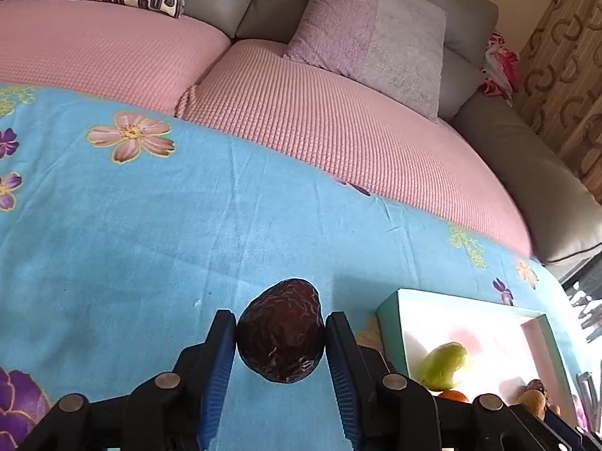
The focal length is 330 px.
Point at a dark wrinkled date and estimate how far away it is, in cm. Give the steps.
Position in the image: (281, 327)
Endpoints: (237, 341), (323, 324)
Apparent span = sqrt((323 - 237)**2 + (341 - 324)**2) = 88 px
True span ~ 3.1 cm
Depth = focal length * true span / apparent span = 330 * 3.1 / 88 = 11.6 cm
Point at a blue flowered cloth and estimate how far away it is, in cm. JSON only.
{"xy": [38, 245], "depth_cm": 18.3}
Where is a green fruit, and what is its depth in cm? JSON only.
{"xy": [444, 368], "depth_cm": 20.8}
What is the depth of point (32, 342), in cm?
14.5
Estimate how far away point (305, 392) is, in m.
0.196
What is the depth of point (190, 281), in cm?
21.9
